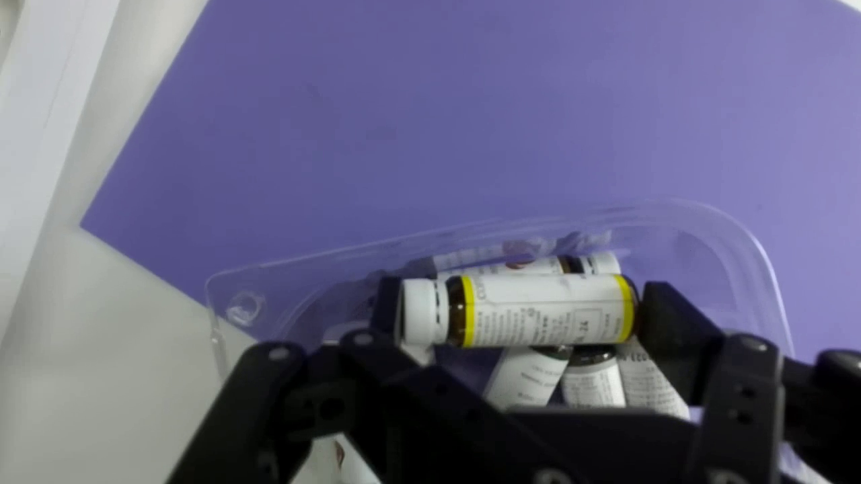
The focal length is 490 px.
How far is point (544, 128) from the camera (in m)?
0.224
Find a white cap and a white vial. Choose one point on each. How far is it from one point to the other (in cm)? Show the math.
White cap: at (426, 294), depth ~ 16.5 cm
White vial: at (590, 384), depth ~ 18.4 cm
Offset in the image plane ~ 7.0 cm
Depth offset = 18.4 - 16.5 = 1.9 cm
Total distance = sqrt(offset in the image plane**2 + depth offset**2) = sqrt(7.0**2 + 1.9**2) = 7.3 cm
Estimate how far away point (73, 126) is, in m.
0.234
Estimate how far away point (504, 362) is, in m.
0.177
